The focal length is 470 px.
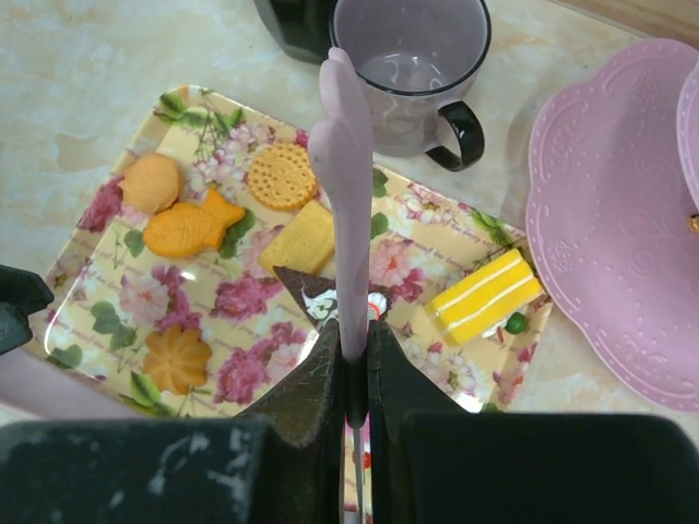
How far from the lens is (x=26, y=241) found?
1.074 ft

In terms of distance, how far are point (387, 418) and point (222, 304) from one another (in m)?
0.251

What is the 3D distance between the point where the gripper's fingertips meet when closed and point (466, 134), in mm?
151

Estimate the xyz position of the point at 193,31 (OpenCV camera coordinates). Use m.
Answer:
(-0.116, -0.173, 0.359)

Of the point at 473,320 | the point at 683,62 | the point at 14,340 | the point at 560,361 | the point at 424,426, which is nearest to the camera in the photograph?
the point at 424,426

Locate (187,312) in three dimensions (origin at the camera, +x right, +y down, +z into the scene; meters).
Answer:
(-0.104, 0.033, 0.309)

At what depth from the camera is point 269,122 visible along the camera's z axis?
1.074 feet

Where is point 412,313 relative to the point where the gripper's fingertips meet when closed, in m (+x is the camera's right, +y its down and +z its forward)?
(0.036, 0.012, 0.156)

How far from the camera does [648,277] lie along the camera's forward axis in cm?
30.1

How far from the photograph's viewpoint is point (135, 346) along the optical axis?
1.007 feet

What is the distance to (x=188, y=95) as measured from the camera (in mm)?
335

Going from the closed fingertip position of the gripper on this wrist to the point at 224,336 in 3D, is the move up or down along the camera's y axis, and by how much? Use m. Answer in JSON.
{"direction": "down", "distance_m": 0.026}

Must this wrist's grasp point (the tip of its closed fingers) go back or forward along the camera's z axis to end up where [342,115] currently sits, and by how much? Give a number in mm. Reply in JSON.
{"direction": "back", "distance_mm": 62}

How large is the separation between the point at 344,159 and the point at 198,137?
28.0cm

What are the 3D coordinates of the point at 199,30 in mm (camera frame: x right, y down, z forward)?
(-112, -174, 359)

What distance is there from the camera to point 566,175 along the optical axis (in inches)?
12.31

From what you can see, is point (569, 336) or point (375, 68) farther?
point (375, 68)

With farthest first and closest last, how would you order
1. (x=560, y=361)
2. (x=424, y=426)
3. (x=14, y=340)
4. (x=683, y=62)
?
(x=683, y=62), (x=560, y=361), (x=14, y=340), (x=424, y=426)

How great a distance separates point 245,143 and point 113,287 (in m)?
0.130

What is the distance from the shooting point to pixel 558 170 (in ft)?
1.022

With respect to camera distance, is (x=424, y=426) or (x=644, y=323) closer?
(x=424, y=426)

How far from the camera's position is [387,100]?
0.255 metres

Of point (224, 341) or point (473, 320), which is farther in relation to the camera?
point (224, 341)

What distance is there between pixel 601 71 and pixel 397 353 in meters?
0.307

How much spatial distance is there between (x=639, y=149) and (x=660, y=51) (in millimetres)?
71

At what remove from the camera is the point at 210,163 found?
33.2 cm

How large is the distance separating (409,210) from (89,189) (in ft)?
0.725
